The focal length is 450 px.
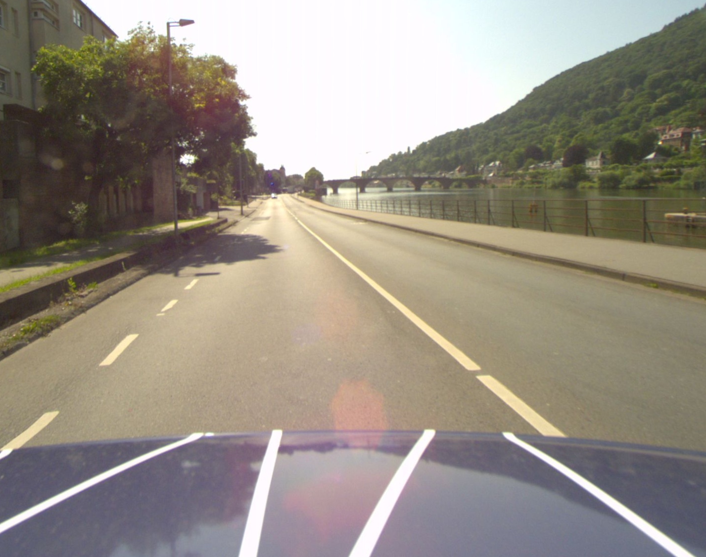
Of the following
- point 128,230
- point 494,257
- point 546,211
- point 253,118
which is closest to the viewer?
point 494,257

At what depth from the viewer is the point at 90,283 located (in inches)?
304

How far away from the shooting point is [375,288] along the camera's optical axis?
8.42 meters

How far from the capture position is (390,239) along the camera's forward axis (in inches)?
700

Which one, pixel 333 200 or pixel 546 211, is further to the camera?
pixel 333 200

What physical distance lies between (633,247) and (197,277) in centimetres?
1045

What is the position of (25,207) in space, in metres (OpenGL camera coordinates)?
(-10.93, 2.23, -13.26)

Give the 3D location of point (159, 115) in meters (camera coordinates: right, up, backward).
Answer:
(-6.72, 5.55, -14.05)

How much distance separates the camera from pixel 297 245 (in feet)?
51.9

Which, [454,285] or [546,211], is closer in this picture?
[454,285]

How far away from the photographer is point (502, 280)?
9.47m

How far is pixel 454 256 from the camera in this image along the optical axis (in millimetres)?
13073

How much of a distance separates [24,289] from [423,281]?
745 centimetres

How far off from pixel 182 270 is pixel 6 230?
672cm

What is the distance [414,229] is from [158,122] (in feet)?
40.1

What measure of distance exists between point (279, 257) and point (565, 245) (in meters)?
7.79

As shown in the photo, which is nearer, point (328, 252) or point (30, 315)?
point (30, 315)

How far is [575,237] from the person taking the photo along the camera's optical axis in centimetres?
1484

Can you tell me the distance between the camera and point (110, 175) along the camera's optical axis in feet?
53.5

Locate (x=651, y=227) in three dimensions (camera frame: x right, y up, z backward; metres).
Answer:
(6.80, 1.31, -11.81)

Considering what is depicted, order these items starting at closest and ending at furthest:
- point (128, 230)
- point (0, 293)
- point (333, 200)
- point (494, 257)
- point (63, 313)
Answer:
point (63, 313) → point (0, 293) → point (494, 257) → point (128, 230) → point (333, 200)

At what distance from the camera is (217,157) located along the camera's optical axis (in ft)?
61.3

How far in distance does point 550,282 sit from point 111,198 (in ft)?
67.1
